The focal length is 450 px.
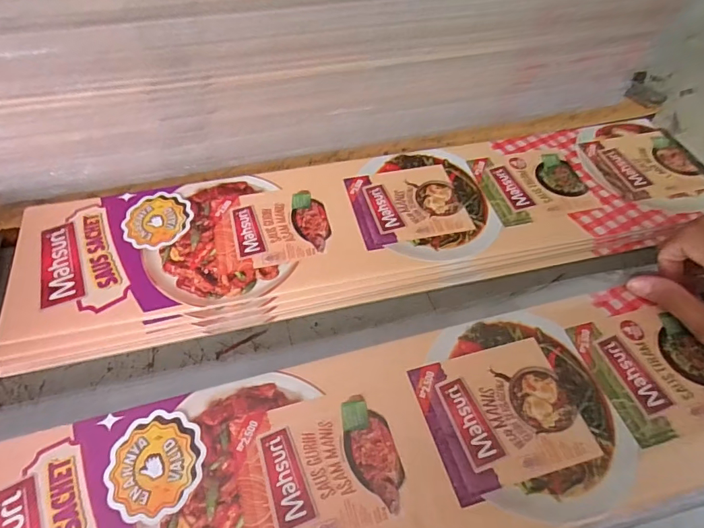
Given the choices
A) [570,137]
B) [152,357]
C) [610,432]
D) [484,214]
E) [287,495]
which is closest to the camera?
[287,495]

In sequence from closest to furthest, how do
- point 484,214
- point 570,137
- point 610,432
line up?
point 610,432 → point 484,214 → point 570,137

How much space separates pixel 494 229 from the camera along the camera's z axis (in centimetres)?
35.4

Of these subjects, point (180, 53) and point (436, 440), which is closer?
point (436, 440)

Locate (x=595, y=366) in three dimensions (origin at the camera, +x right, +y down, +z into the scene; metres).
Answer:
(0.150, 0.063, 0.289)

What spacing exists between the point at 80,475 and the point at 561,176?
40.6cm

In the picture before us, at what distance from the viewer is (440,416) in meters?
0.266

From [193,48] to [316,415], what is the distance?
0.258m

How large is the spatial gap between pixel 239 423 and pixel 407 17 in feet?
0.962

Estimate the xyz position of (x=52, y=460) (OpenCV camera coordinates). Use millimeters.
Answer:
(-166, 109, 242)

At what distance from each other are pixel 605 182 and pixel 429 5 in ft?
0.675

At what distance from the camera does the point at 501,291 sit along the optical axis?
338 mm

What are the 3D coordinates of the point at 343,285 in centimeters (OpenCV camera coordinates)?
(-0.6, 1.5, 32.3)

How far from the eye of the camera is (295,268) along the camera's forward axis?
1.068 feet

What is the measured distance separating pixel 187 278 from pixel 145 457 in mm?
120

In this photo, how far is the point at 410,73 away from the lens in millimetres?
368

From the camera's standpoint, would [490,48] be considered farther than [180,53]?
Yes

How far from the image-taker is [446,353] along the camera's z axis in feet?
0.949

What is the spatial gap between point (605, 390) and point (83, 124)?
15.64 inches

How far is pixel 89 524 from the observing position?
0.740ft

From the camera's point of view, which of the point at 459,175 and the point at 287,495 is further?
the point at 459,175

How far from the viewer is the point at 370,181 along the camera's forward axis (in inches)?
14.96

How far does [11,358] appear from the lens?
28.0cm
